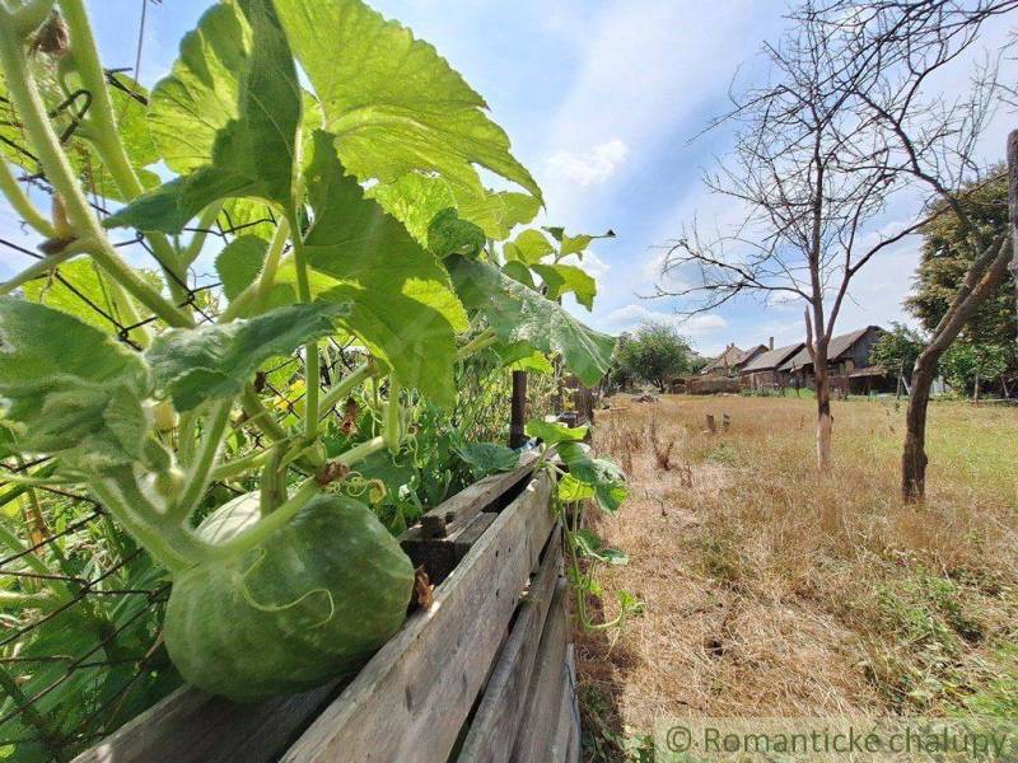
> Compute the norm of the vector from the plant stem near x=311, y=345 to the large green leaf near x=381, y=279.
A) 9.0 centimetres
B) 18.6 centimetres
A) 9.0 centimetres
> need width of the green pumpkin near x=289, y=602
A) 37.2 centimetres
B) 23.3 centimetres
B) 23.3 centimetres
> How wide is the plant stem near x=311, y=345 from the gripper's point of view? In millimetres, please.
11 millimetres.
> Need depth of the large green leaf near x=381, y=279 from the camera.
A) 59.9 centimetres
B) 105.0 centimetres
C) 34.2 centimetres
A) 59.9 centimetres
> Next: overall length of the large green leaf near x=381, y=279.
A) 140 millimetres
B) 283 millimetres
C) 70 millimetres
B) 283 millimetres
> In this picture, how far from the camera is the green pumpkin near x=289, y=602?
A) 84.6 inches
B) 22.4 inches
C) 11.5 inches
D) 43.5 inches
B) 22.4 inches
